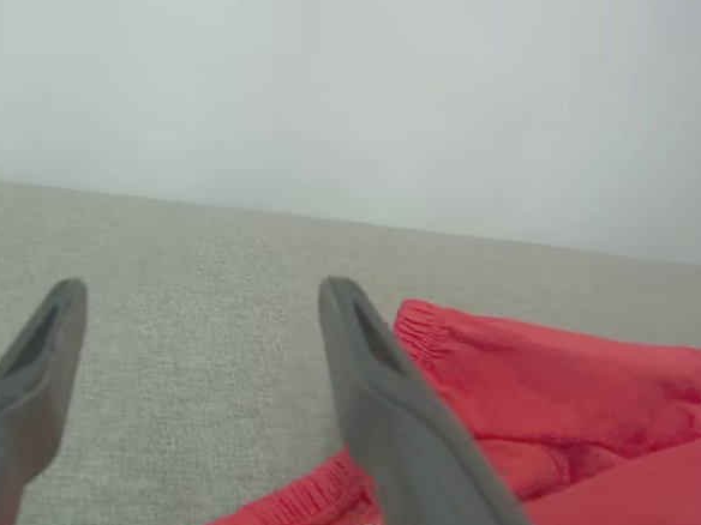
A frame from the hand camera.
the spot at pixel (559, 212)-the shorts at (628, 472) closer to camera:
the shorts at (628, 472)
closest between the spot at pixel (43, 336) and the spot at pixel (648, 336):
the spot at pixel (43, 336)
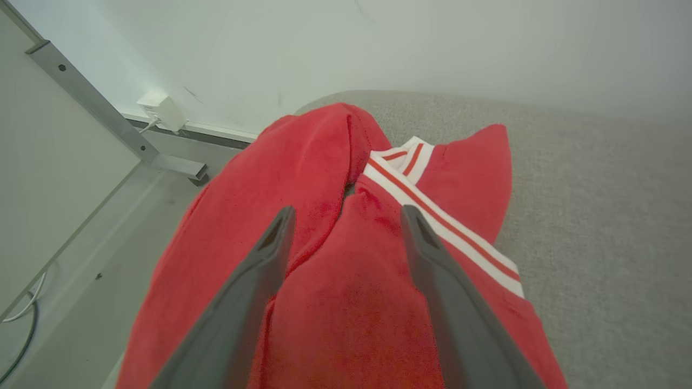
the spot at pixel (86, 45)-the wall at (379, 43) closer to camera:
the wall at (379, 43)
closest between the spot at pixel (471, 73) and the spot at pixel (553, 312):
the spot at pixel (553, 312)
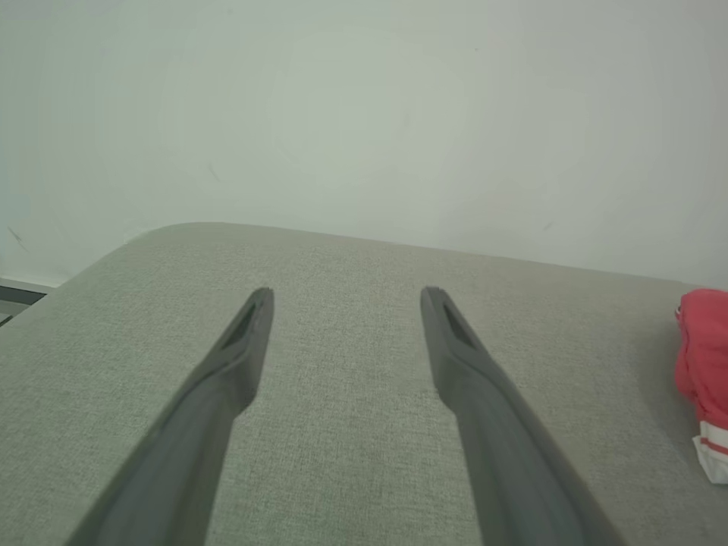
the spot at pixel (61, 20)-the spot at pixel (58, 155) closer to camera:
the spot at pixel (61, 20)
closest between the spot at pixel (258, 246) and the spot at pixel (647, 437):
the spot at pixel (647, 437)
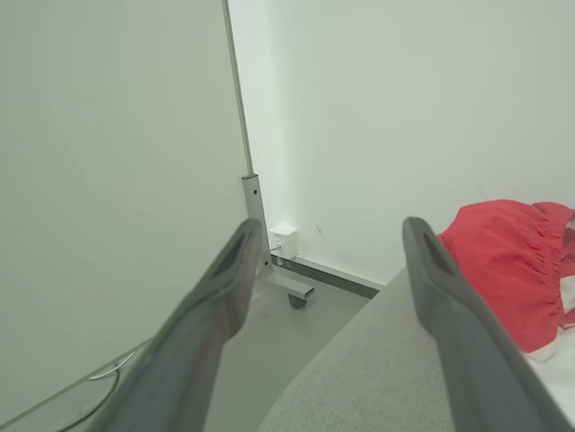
the spot at pixel (67, 59)-the spot at pixel (327, 67) closer to camera:
the spot at pixel (67, 59)
closest between the spot at pixel (236, 192) and the pale panel at (46, 161):
the pale panel at (46, 161)
